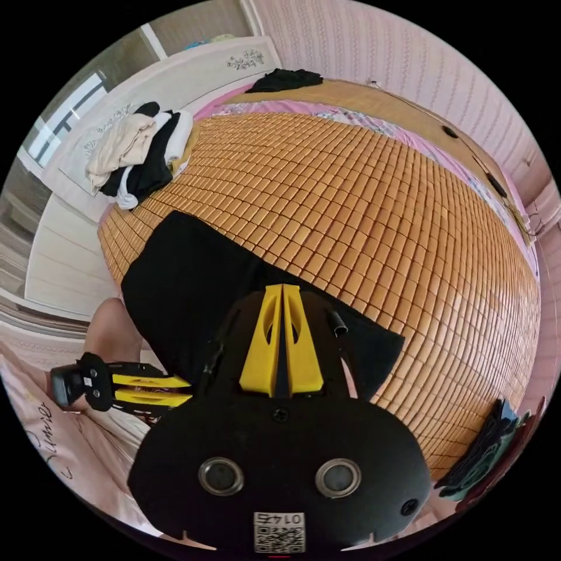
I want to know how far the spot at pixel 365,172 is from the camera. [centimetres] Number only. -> 35.5
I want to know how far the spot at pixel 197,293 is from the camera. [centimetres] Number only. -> 31.2
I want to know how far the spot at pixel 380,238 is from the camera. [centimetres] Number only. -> 30.8
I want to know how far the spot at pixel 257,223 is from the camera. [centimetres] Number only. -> 35.6
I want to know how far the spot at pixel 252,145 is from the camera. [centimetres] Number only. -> 44.4
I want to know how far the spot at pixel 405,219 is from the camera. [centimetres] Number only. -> 30.7
